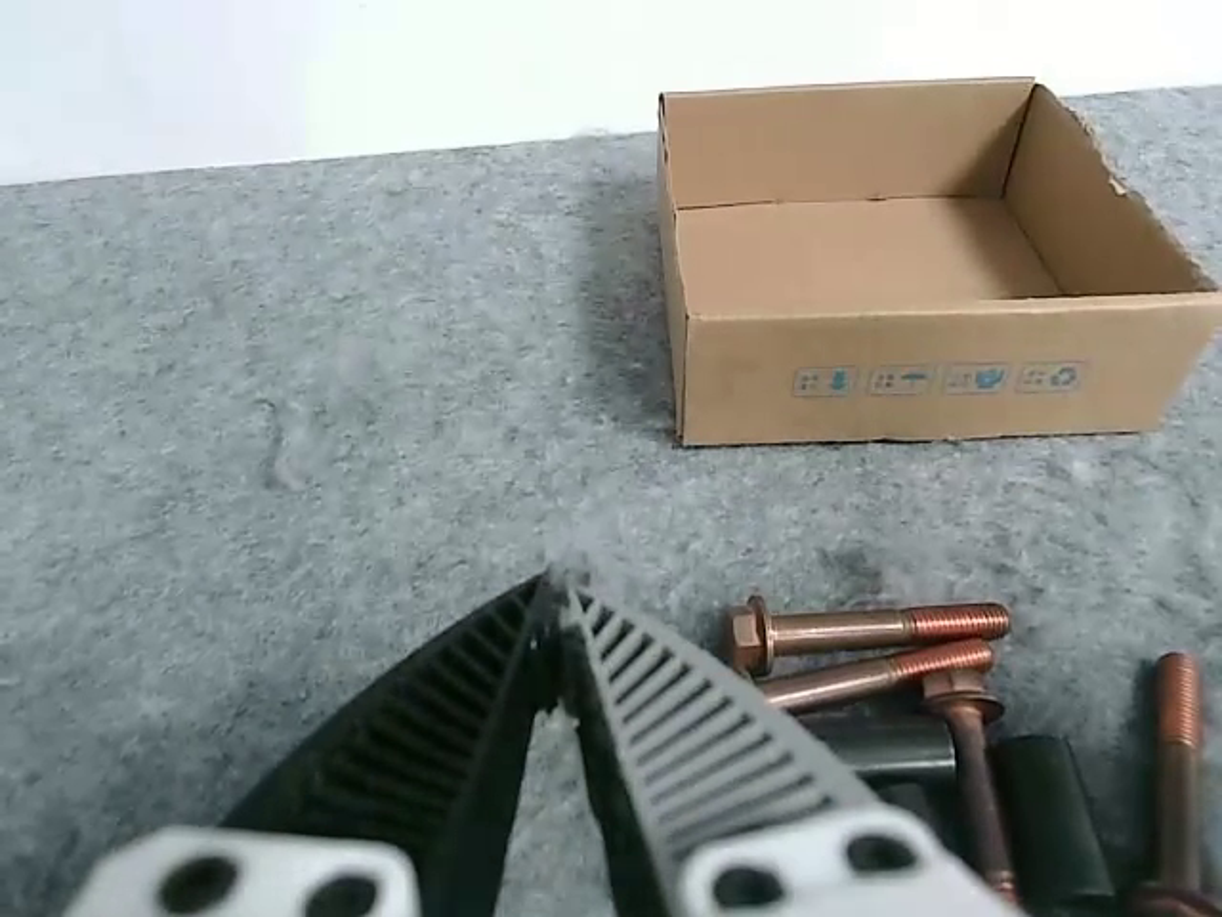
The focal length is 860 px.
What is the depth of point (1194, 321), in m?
0.24
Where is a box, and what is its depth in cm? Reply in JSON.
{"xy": [902, 258], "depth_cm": 33.7}
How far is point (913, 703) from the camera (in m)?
0.21
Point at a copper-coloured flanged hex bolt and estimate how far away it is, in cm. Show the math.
Location: (760, 635)
Edge pixels: (728, 635), (1005, 635)
Apparent size = 1005 - 728 = 277 px
True size ≈ 7.3 cm
Distance from the camera = focal length × true size / apparent size = 860 × 7.3 / 277 = 22.7 cm
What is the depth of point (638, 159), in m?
0.40
